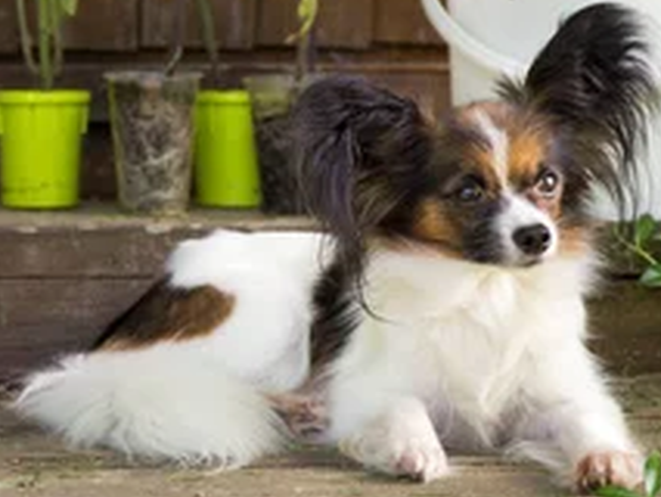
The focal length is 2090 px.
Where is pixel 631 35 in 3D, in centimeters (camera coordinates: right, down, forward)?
(46, -33, 327)

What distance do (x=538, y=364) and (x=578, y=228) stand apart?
0.75 feet

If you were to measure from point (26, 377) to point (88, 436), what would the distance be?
51 centimetres

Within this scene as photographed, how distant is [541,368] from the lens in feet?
10.7

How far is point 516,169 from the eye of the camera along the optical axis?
10.4ft

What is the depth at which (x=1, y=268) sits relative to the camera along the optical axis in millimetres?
3695

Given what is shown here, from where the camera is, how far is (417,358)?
3267 mm

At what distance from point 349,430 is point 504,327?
0.97ft

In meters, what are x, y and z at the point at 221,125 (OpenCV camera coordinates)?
(-0.21, -0.24, 4.01)

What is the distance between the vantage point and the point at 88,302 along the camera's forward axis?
3.73m

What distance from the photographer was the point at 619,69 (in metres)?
3.26

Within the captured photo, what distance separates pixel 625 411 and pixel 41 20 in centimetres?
134

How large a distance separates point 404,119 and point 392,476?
546 millimetres

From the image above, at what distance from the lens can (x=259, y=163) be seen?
13.2 feet

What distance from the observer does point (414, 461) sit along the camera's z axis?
301 cm

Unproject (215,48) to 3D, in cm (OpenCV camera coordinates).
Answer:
(-23, -41, 424)

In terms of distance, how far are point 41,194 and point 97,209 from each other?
112 millimetres

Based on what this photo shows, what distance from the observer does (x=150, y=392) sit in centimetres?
311
